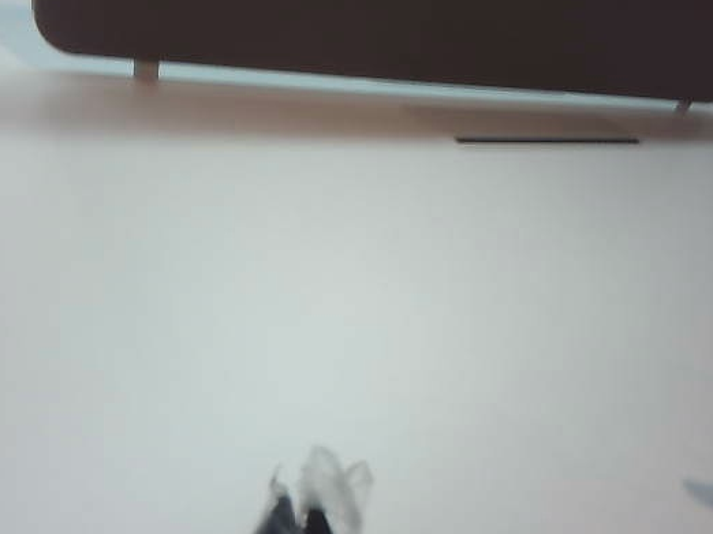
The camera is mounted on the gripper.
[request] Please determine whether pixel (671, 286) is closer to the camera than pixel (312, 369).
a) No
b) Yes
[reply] a
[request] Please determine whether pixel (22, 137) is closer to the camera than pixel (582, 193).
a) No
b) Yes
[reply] b
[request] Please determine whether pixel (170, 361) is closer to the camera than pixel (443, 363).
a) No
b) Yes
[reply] b
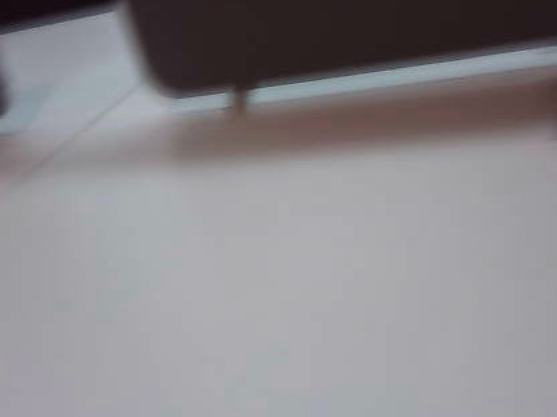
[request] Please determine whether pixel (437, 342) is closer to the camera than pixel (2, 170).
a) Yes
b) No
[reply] a
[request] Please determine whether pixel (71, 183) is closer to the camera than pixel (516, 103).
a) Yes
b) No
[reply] b
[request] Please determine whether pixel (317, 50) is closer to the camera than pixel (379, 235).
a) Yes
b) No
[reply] b
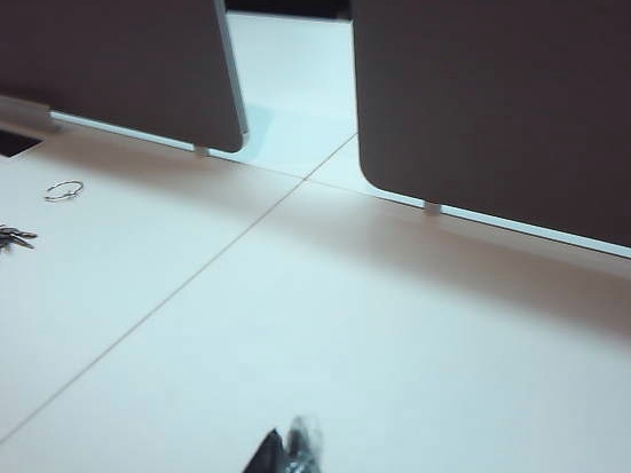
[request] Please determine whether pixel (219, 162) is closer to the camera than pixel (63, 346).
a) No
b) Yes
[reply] a
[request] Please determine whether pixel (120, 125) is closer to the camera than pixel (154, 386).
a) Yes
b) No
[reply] b
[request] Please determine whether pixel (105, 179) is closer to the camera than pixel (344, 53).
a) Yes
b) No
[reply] a
